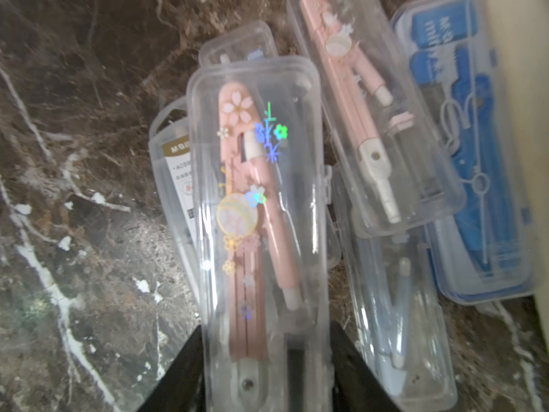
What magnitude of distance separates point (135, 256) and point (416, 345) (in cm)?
18.2

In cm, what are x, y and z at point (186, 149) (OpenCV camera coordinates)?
(-5.1, -3.0, 13.0)

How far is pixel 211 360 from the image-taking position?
0.224 ft

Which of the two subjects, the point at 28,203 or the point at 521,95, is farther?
the point at 28,203

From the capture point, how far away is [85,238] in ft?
0.51

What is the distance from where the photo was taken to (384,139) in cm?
11.4

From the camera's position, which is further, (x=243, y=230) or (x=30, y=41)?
(x=30, y=41)

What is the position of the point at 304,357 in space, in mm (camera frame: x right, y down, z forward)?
(9, 42, 70)

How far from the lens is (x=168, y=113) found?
0.14 m

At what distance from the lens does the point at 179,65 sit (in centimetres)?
14.8

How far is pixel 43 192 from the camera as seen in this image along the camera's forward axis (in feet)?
0.51

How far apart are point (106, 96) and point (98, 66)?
0.02m

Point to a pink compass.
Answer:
[259,214]

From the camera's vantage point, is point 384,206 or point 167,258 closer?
point 384,206

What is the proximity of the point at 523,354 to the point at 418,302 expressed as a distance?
75 millimetres

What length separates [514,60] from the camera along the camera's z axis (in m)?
0.13

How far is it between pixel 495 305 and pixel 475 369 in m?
0.04

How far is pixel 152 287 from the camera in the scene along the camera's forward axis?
15.4 cm
